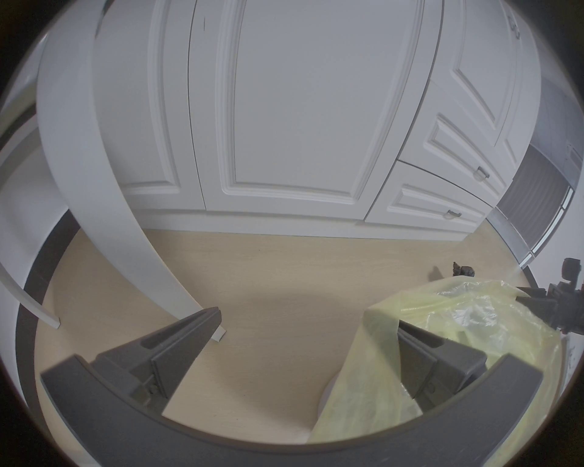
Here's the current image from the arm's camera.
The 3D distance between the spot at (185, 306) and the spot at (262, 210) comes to 26.8 centimeters.
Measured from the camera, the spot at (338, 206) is 36.9 centimeters away.
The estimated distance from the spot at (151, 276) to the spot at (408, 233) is 65.6 centimeters.
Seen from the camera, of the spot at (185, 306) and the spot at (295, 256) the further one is the spot at (295, 256).
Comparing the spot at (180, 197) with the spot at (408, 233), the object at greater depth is the spot at (408, 233).
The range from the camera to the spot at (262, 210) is 35.9 centimeters.
